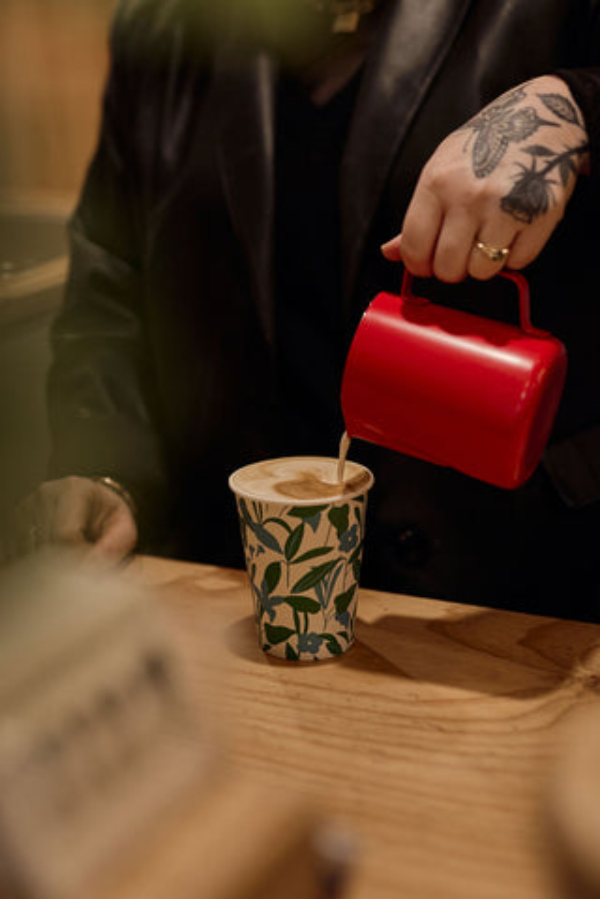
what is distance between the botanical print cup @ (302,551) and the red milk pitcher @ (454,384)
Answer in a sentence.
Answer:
Measured in 3D, the distance from the botanical print cup @ (302,551) to the red milk pitcher @ (454,384) is 0.117 m.
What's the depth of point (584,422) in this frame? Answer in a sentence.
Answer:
The range from the camera to point (584,422) is 0.934 m.
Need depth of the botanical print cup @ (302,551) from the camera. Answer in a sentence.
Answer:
From the look of it, the botanical print cup @ (302,551) is 0.730 m from the camera.
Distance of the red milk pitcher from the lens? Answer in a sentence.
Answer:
The distance from the camera to the red milk pitcher is 0.702 m.
